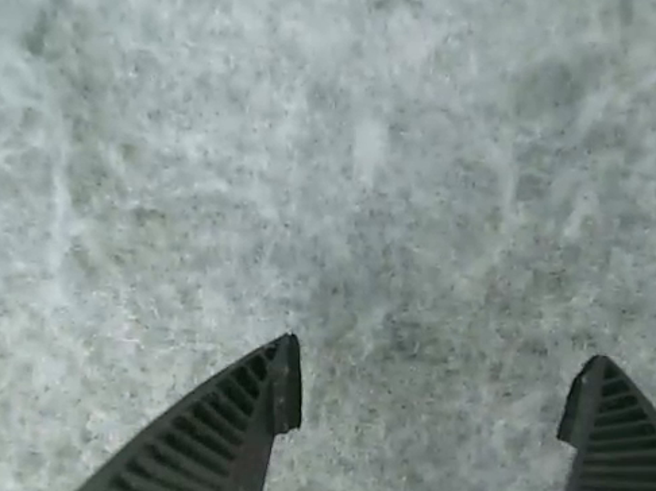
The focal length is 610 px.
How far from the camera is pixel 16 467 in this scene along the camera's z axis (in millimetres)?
143

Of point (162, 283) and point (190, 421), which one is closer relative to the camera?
point (190, 421)

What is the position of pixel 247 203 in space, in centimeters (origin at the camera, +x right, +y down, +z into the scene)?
(-1.9, -1.0, 14.1)

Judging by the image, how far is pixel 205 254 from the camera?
14.2 centimetres

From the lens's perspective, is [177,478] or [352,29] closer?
[177,478]

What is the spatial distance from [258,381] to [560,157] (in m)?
0.09

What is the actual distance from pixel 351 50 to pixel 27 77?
7.2 cm

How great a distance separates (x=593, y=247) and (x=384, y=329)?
0.05 metres

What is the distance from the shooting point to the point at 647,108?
0.14 m

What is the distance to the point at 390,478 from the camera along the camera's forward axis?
0.487 feet

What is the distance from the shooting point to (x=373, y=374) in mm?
146

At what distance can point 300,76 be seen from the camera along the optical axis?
14.0cm

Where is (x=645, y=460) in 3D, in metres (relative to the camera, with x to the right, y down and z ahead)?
(0.048, 0.033, 0.093)

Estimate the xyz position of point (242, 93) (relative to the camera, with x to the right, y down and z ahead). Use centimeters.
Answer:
(-1.9, -3.4, 13.9)

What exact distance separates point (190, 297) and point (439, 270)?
0.06 meters

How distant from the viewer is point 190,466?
0.09 meters

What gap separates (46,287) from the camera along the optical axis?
0.461ft

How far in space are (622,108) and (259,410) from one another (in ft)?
0.35

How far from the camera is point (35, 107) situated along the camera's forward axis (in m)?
0.14

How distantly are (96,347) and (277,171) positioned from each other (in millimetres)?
58

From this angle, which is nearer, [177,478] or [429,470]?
[177,478]
